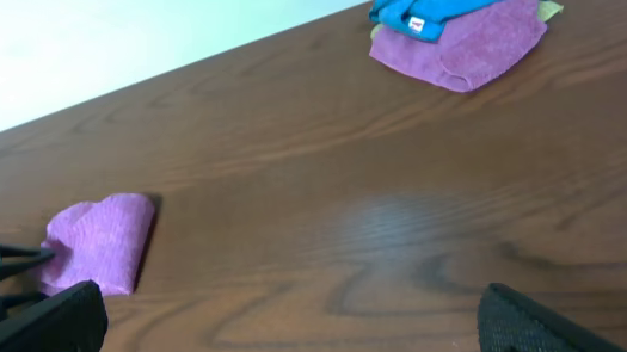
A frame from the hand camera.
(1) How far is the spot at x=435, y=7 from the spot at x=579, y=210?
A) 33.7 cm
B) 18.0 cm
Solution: A
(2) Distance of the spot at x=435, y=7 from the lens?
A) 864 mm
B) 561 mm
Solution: B
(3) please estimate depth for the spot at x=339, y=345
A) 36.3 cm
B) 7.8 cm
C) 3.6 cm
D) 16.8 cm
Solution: A
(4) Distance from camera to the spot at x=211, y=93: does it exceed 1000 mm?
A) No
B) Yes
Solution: A
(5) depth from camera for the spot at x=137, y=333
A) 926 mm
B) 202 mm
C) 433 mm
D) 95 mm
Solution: C
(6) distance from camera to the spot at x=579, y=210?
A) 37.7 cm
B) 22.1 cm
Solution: A
